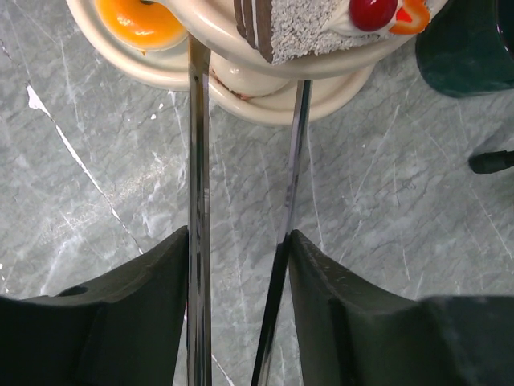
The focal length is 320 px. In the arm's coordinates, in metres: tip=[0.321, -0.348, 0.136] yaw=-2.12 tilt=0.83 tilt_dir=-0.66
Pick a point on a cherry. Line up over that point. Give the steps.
Cherry: pixel (370, 15)
Spot straight below the gripper: (232, 208)
Error right in the image ≈ 0.033 m
Error up in the image ≈ 0.075 m
Image right, in the arm's axes = (cos(yaw), sin(yaw)) = (cos(-2.12), sin(-2.12)) = (-0.522, -0.853)
Image up, in the arm's axes = (-sin(yaw), cos(yaw)) = (0.853, -0.522)
Move = error right * image right + error up * image up = 0.033 * (-0.522, -0.853) + 0.075 * (0.853, -0.522) = (0.047, -0.067) m
Target = tip + move = (0.321, -0.348) + (0.047, -0.067) = (0.368, -0.415) m
Length of the move = sqrt(0.047^2 + (-0.067)^2) = 0.082 m
Lined up before the move (within 0.02 m)? 0.082 >= 0.02, so no
